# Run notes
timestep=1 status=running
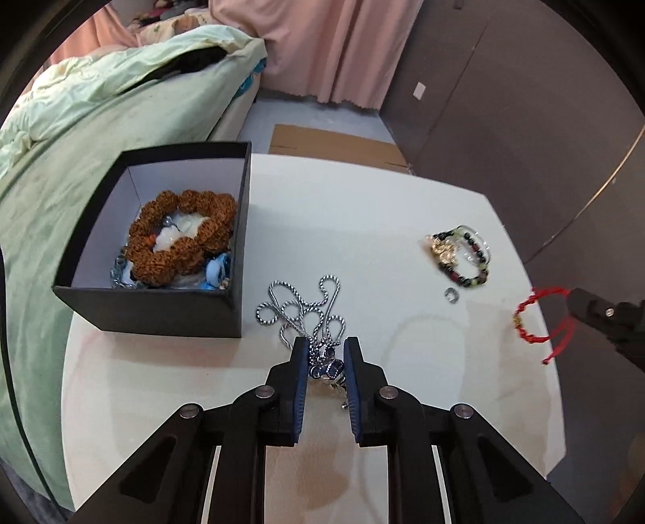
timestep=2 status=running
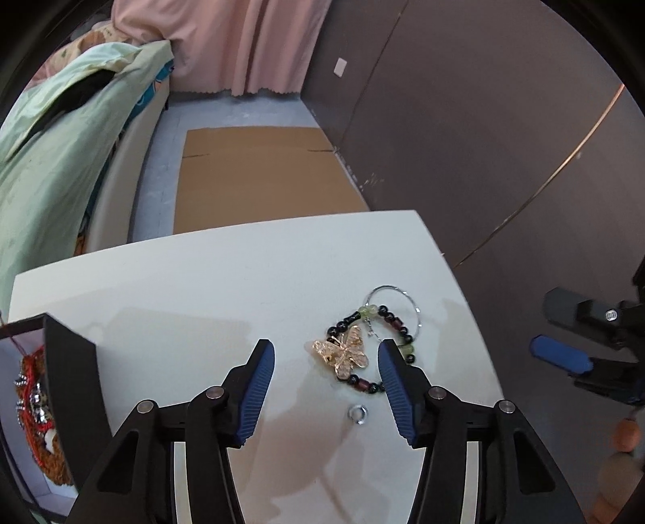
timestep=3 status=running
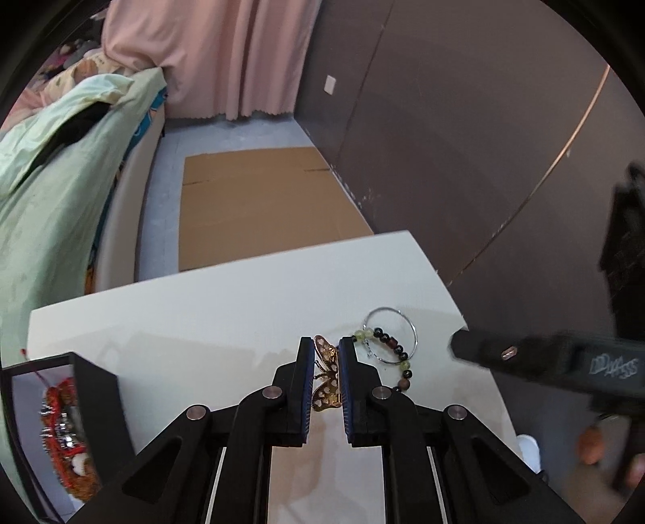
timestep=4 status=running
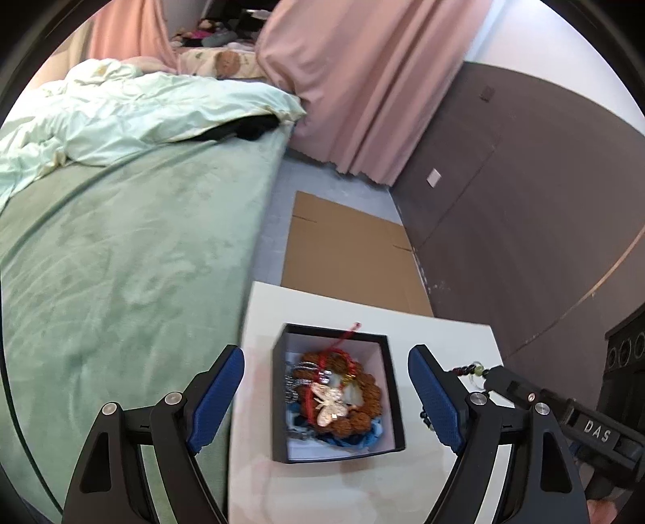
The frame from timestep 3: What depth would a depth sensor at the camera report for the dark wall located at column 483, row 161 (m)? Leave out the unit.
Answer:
0.438
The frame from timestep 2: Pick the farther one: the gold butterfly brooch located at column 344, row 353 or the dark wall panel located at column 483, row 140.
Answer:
dark wall panel
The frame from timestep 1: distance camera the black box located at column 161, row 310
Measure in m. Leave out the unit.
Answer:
0.097
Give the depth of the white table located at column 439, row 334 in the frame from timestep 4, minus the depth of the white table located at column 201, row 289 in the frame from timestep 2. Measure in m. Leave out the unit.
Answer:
0.194
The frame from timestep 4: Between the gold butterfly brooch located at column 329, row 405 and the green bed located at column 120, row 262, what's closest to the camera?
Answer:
gold butterfly brooch
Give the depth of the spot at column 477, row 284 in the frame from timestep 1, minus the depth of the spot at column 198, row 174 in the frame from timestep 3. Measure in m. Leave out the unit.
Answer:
-0.702
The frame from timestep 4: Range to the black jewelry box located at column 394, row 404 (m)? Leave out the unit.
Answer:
0.198
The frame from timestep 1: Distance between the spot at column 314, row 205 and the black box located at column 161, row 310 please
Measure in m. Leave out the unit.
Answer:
0.149
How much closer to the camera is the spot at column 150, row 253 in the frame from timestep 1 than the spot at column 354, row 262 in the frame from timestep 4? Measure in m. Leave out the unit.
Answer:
0.960
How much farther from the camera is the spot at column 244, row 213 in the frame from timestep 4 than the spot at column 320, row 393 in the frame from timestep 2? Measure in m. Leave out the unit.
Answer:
0.230
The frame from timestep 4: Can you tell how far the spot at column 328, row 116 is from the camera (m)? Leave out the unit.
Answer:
1.235
